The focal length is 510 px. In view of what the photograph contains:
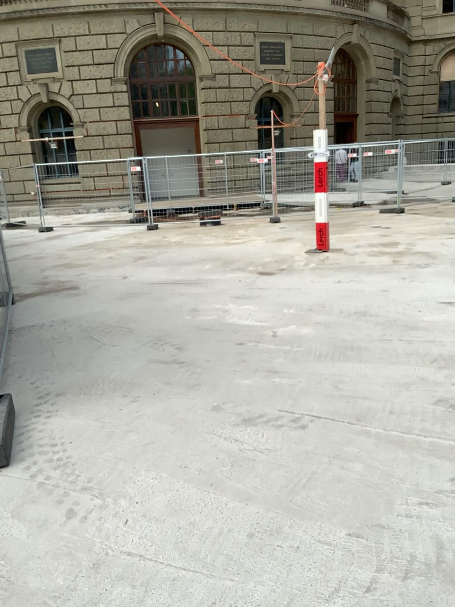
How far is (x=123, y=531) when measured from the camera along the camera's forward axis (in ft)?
6.97

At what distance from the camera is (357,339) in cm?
431

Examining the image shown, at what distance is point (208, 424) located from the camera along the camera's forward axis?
9.73 feet

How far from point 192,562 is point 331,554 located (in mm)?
534

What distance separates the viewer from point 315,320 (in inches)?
193

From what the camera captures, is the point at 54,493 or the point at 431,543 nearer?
the point at 431,543

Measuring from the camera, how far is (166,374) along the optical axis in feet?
12.3

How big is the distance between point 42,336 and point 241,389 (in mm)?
2263

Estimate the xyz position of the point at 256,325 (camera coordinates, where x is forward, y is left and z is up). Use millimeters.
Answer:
(4836, -262, -221)

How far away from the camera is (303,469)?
97.4 inches

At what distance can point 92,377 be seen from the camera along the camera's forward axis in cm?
375

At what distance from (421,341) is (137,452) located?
2.58m

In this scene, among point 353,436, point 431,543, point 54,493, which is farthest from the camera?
point 353,436

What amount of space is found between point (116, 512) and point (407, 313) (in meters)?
3.63

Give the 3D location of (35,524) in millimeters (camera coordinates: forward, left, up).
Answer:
(2195, 835, -962)

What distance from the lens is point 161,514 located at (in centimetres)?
221

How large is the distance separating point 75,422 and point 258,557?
1.54m

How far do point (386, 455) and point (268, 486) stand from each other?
65cm

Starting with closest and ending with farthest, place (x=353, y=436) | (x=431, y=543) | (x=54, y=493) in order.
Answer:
(x=431, y=543) → (x=54, y=493) → (x=353, y=436)

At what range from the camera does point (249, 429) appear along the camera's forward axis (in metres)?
2.89

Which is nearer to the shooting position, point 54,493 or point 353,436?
point 54,493

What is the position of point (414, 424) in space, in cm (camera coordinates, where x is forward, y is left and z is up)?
(283, -104, -68)
